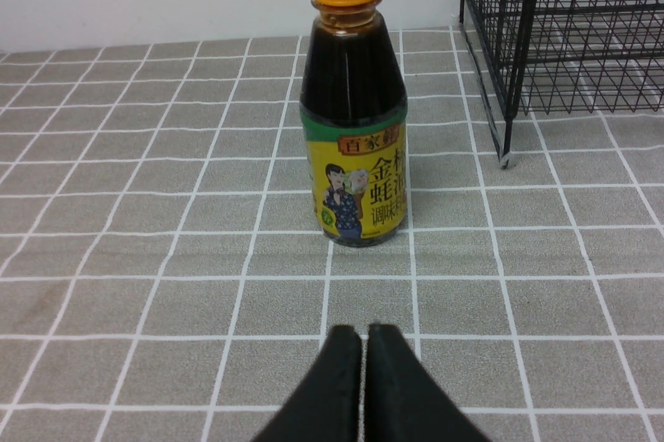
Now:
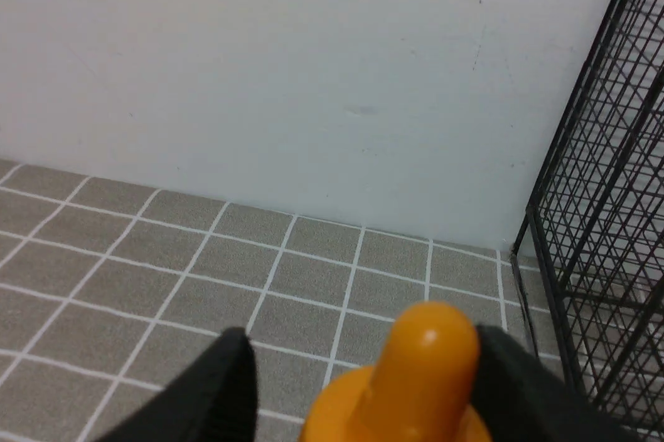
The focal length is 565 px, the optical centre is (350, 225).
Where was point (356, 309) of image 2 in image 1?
hidden
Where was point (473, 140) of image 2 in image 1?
out of view
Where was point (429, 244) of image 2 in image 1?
[399, 31]
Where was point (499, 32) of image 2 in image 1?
out of view
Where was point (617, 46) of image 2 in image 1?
out of view
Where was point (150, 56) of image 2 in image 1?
out of view
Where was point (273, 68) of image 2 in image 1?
out of view
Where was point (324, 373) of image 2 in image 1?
hidden
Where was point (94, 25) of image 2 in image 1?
out of view
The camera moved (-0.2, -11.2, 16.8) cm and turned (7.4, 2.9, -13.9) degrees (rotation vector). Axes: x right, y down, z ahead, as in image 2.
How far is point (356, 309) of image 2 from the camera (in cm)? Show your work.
In image 1: hidden, so can't triangulate
Estimated depth ≈ 32.5 cm
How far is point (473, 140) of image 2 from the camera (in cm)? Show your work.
In image 1: out of view, so can't triangulate
Estimated depth ≈ 34.6 cm
